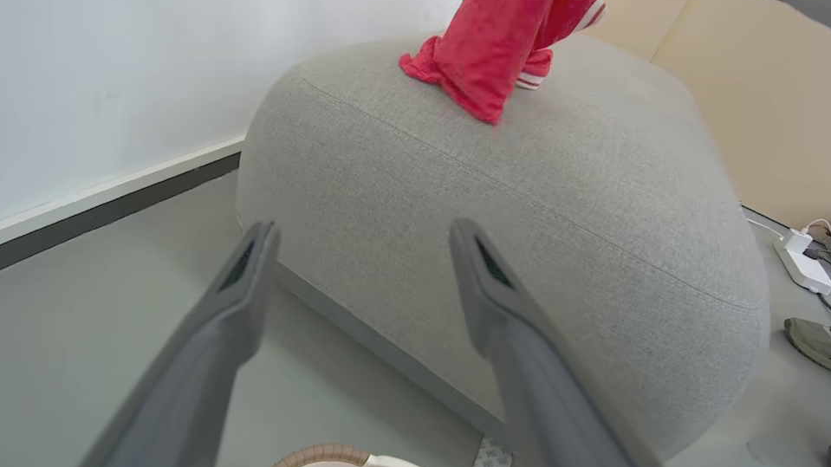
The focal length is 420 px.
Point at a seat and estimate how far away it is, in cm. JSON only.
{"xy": [561, 215], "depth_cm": 38.0}
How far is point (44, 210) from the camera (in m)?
0.54
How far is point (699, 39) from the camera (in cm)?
118.3
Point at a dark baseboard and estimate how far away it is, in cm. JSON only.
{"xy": [16, 249], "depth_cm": 52.4}
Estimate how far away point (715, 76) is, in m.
1.20
